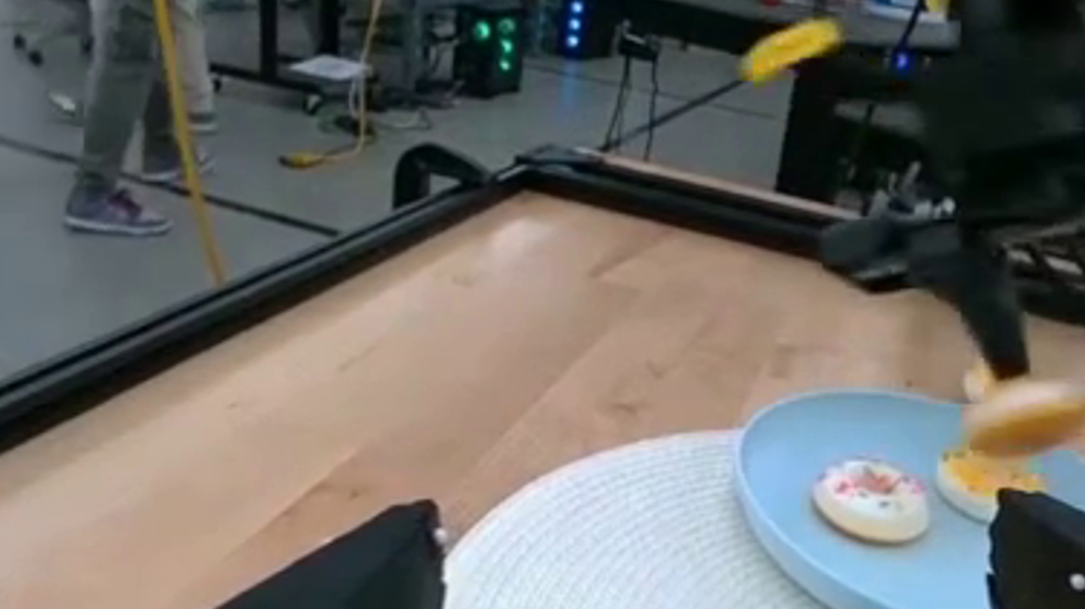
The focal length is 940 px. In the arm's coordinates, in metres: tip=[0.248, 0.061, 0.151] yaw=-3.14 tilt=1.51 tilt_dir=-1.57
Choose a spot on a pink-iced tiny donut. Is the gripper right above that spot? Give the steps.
Pink-iced tiny donut: at (872, 500)
Going straight down, the gripper lands: below the picture
Error right in the picture ≈ 0.115 m
Error up in the picture ≈ 0.246 m
Picture right, in the arm's axes = (cos(yaw), sin(yaw)) = (cos(-3.14), sin(-3.14)) = (-1.000, -0.002)
Picture up, in the arm's axes = (-sin(yaw), cos(yaw)) = (0.002, -1.000)
Move = error right × picture right + error up × picture up = 0.115 × (-1.000, -0.002) + 0.246 × (0.002, -1.000) = (-0.115, -0.246) m
Target = tip + move = (0.248, 0.061) + (-0.115, -0.246) = (0.133, -0.185) m
Distance to move = √((-0.115)² + (-0.246)²) = 0.272 m
Lined up (within 0.02 m)? 0.272 ≥ 0.02, so no
